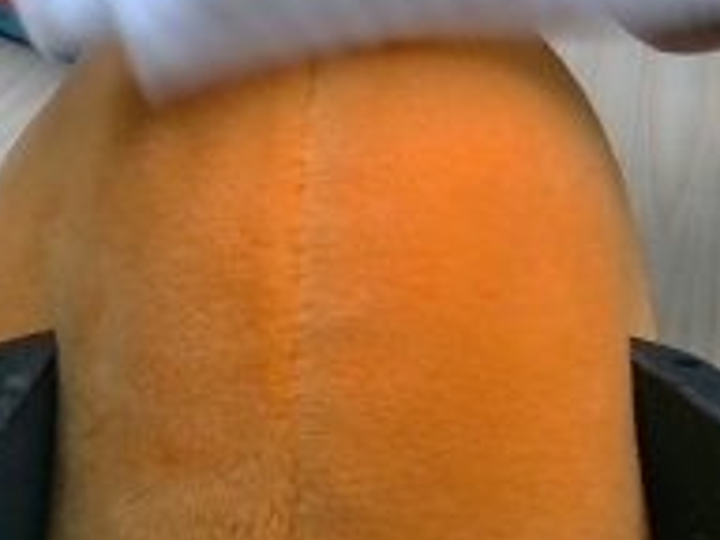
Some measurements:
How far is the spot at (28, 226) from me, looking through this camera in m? 0.09 m.
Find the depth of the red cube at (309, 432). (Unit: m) I don't see any red cube in this image.
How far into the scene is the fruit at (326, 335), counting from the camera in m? This photo doesn't show any fruit.
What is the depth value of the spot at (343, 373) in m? 0.07 m.
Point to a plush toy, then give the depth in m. (324, 354), 0.07 m
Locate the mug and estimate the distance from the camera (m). There isn't a mug in this view.
